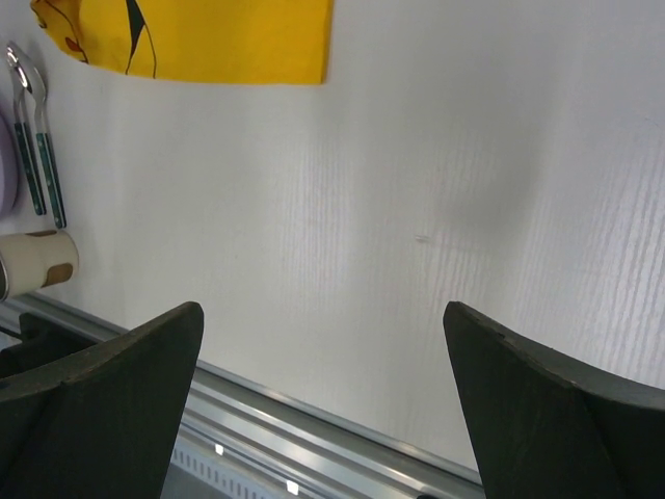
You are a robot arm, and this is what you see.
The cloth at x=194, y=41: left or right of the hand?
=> left
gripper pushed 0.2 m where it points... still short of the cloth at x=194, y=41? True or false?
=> True.
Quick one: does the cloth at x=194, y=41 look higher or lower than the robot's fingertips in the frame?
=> Higher.
